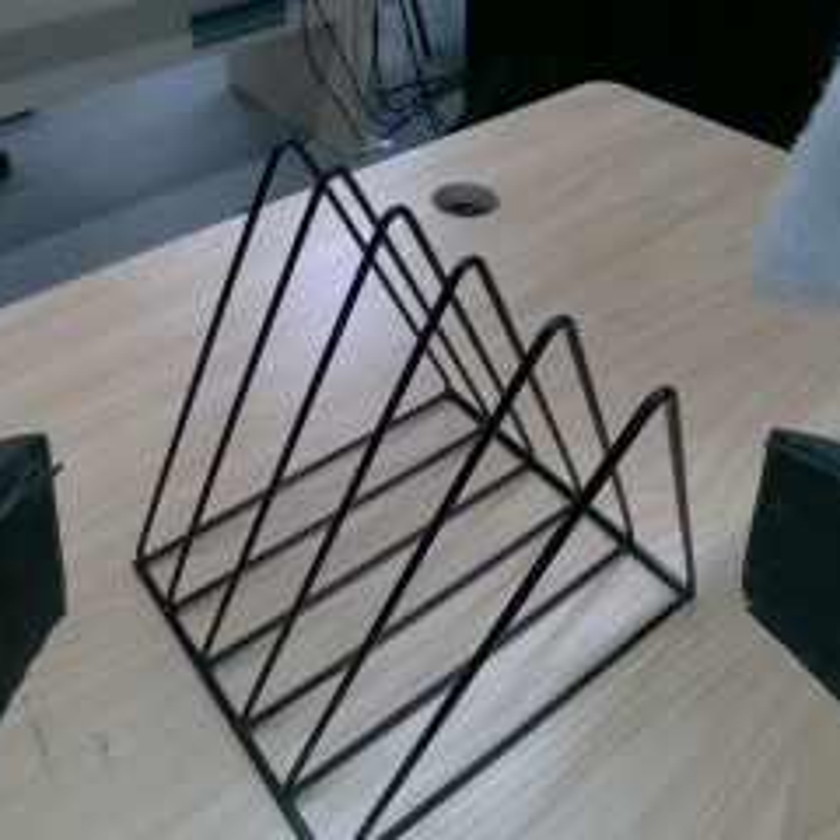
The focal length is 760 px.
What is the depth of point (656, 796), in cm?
27.5
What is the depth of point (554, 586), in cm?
33.4
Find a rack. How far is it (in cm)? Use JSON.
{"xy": [351, 596], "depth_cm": 33.6}
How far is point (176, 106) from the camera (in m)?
2.030
